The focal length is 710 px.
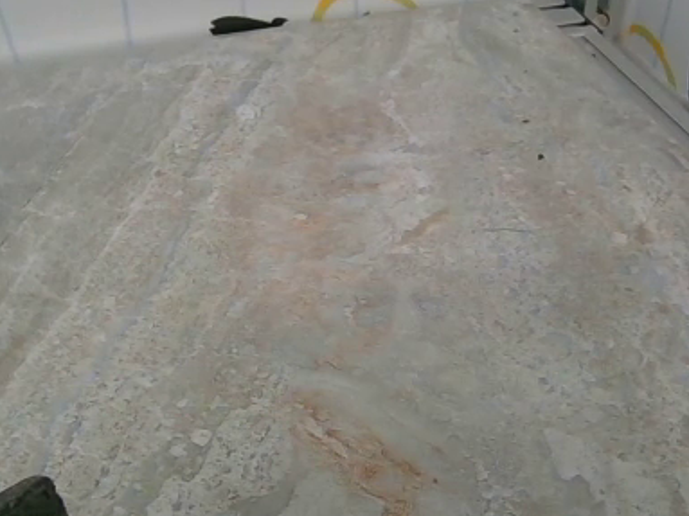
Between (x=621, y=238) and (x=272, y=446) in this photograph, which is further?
(x=621, y=238)

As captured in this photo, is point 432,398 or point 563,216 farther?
point 563,216

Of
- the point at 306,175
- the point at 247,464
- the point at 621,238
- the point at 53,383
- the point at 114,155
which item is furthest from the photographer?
the point at 114,155

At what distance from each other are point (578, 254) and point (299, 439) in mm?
129

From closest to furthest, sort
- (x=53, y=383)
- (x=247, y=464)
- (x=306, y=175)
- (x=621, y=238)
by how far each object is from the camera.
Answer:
(x=247, y=464), (x=53, y=383), (x=621, y=238), (x=306, y=175)

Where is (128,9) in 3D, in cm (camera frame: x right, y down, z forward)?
(-13.6, -15.7, 45.3)

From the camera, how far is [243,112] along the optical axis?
0.359 m

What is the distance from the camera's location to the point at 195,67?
15.69 inches

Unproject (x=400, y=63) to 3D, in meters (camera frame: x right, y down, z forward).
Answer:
(0.031, -0.107, 0.388)

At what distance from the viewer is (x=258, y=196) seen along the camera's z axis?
306 mm

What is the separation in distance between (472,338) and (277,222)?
98mm

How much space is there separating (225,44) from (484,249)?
228mm

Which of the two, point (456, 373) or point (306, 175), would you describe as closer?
point (456, 373)

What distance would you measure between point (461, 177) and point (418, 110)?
60 mm

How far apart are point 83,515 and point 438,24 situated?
33.4cm

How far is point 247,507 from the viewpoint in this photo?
199mm

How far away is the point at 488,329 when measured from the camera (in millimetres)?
242

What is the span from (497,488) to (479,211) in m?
0.126

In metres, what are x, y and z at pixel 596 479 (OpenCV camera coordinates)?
(0.072, 0.063, 0.197)

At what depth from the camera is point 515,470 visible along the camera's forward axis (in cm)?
20.1

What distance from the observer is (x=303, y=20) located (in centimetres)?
47.8

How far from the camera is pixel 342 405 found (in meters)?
0.222

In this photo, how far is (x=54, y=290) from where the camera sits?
27.0 centimetres
